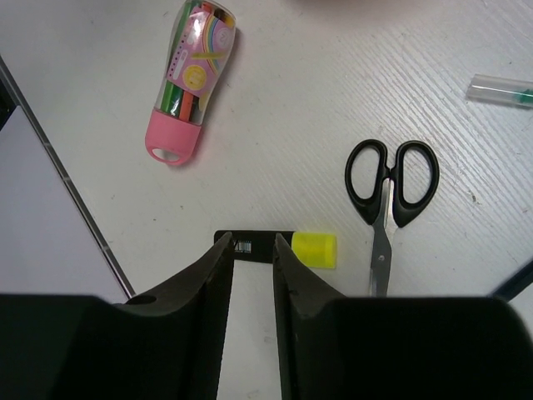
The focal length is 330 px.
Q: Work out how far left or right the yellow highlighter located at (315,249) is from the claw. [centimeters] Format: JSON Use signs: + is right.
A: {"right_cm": 4.3}
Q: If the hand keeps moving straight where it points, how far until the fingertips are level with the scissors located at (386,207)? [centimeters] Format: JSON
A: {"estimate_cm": 6.8}
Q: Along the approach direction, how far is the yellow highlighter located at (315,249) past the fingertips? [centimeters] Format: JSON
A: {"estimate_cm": 4.9}
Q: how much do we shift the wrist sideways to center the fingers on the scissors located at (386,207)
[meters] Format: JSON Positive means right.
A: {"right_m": 0.093}
